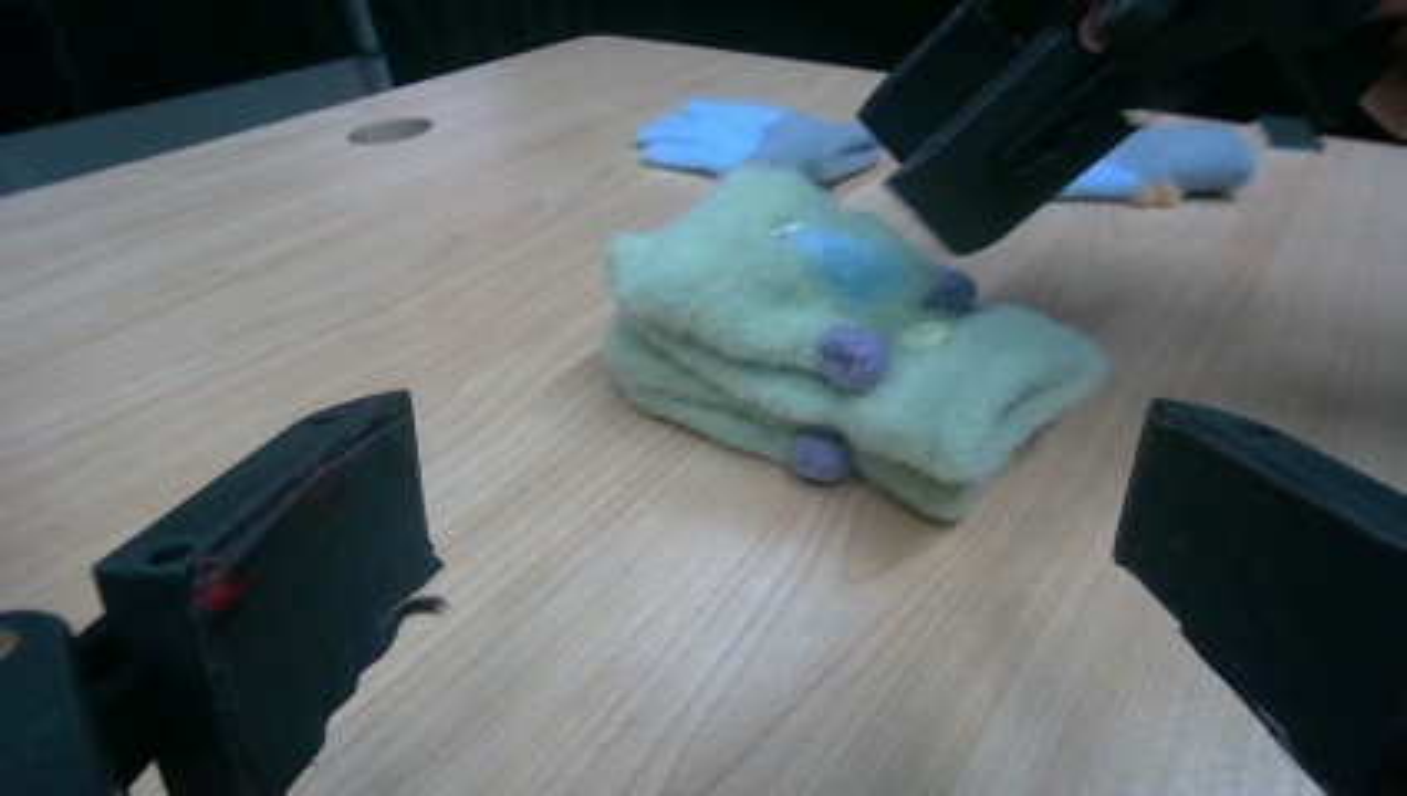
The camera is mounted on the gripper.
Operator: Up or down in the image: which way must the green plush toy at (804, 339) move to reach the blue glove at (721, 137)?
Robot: up
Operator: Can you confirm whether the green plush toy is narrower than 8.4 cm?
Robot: Yes.
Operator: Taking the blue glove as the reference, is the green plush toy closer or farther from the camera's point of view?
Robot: closer
